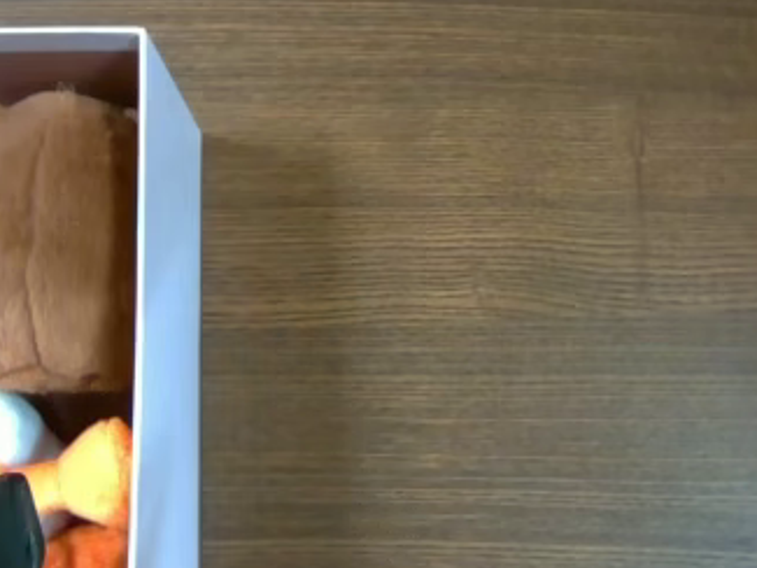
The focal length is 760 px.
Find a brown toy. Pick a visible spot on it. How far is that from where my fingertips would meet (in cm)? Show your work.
Where the fingertips would meet: at (417, 515), depth: about 9.5 cm
Brown toy: at (40, 308), depth: about 23.8 cm
Ahead = object depth - fingertip depth = 23.8 - 9.5 = 14.3 cm
Right of the fingertips: about -12.0 cm
Down from the fingertips: about -1.2 cm
Total distance = sqrt(ahead^2 + right^2 + down^2) = sqrt(14.3^2 + (-12.0)^2 + (-1.2)^2) = 18.7 cm
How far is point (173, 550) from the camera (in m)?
0.25
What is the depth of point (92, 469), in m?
0.22
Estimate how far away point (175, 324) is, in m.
0.27
